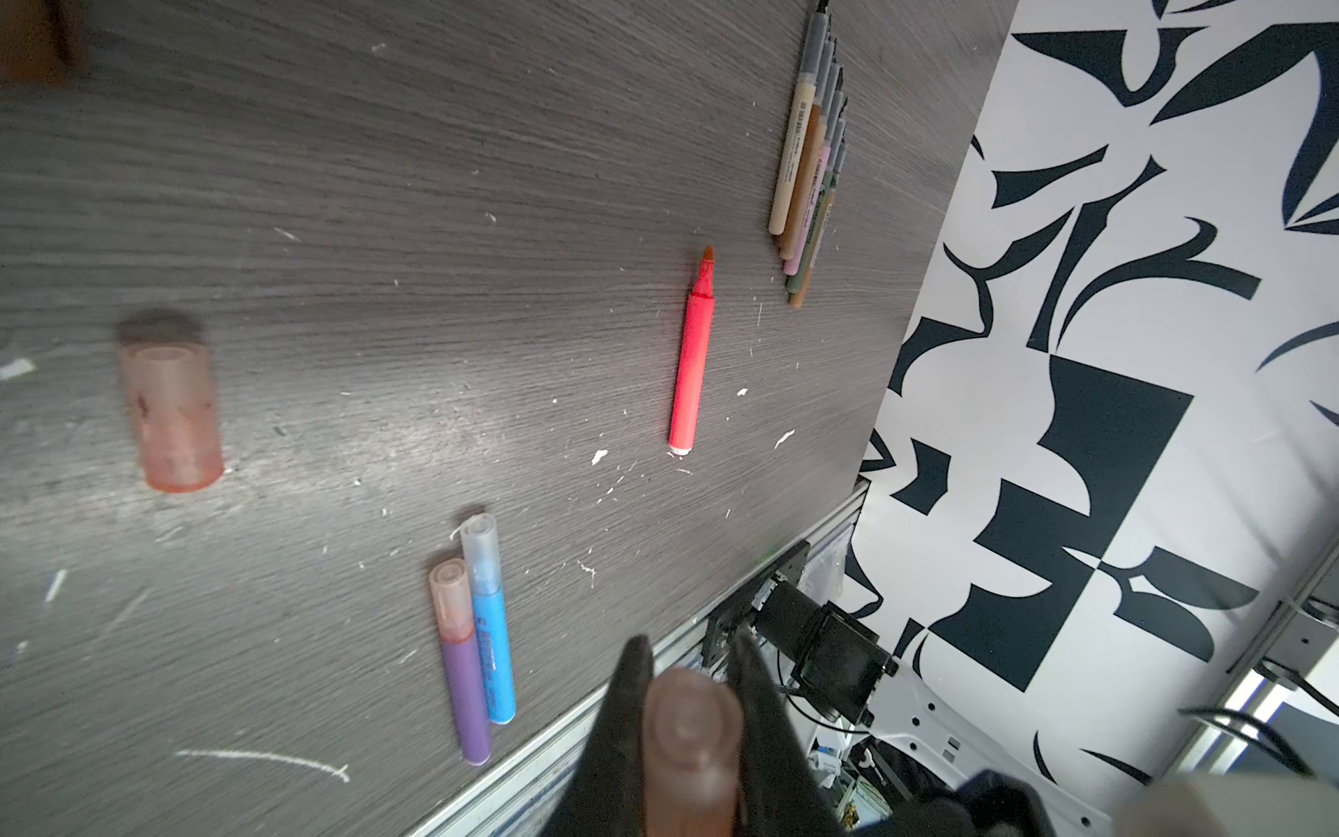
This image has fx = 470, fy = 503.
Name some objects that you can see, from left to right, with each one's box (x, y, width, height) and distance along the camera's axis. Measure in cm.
- purple marker: [430, 559, 61, 207]; 20.2 cm
- blue marker: [460, 513, 57, 211]; 20.8 cm
- red marker: [670, 246, 46, 209]; 26.2 cm
- fineliner pen: [769, 0, 59, 235]; 27.2 cm

